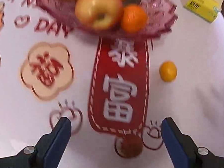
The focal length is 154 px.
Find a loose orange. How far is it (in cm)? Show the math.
Position in the image: (167, 71)
Edge pixels: (165, 61), (171, 81)
Span in pixels = sqrt((171 - 165)^2 + (81 - 61)^2) = 21 px
Real span ≈ 3.6 cm
Depth = focal length * real span / span in pixels = 154 * 3.6 / 21 = 26.4 cm
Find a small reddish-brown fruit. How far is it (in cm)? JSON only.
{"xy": [131, 147], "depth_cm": 18.0}
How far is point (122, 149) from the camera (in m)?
0.186
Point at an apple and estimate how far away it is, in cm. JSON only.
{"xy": [99, 9], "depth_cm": 17.6}
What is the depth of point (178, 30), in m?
0.352
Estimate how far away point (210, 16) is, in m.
0.422
